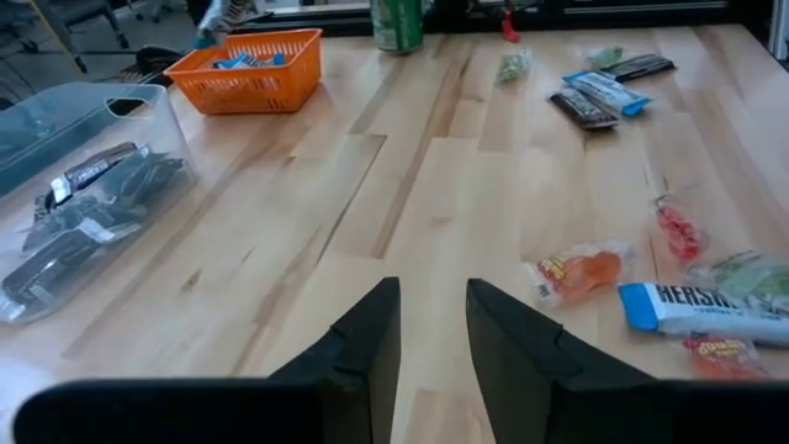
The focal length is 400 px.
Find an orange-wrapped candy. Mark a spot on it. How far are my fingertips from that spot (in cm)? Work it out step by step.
Where the fingertips would meet: at (435, 295), depth ≈ 11.0 cm
Orange-wrapped candy: at (584, 269), depth ≈ 22.5 cm
Ahead = object depth - fingertip depth = 22.5 - 11.0 = 11.5 cm
Right of the fingertips ≈ 9.6 cm
Down from the fingertips ≈ 0.6 cm
Total distance = √(ahead² + right² + down²) = √(11.5² + 9.6² + 0.6²) = 15.0 cm
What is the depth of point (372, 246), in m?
0.28
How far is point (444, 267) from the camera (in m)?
0.26
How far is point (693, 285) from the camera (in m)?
0.22
